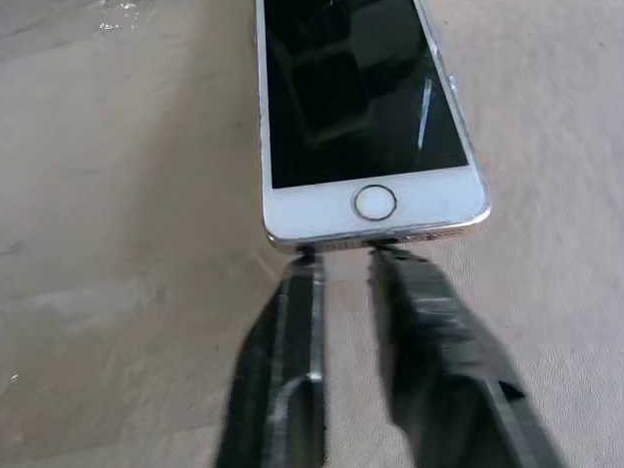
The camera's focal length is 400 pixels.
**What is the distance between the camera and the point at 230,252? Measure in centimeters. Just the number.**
12.8

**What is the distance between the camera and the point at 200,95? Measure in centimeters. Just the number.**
14.8

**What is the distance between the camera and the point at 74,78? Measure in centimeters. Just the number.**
15.5

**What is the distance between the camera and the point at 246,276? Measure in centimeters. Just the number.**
12.5

